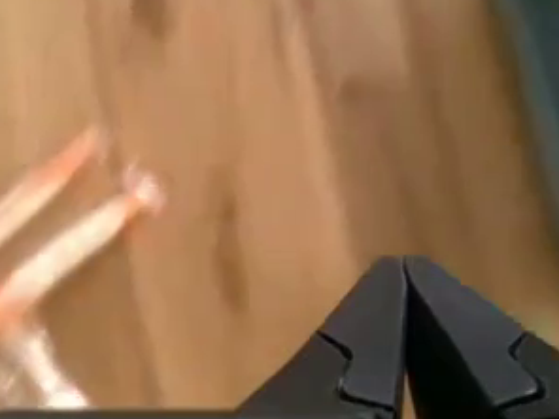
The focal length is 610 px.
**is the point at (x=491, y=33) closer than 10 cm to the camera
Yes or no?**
no

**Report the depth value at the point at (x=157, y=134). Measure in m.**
That's 0.273 m.

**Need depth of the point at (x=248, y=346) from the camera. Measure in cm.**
25.5 cm or so.

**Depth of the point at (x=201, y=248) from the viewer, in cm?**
Maybe 26.4 cm.

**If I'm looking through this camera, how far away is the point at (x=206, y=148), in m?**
Looks like 0.270 m.

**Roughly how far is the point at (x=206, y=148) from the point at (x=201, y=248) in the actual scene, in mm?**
Approximately 43 mm.

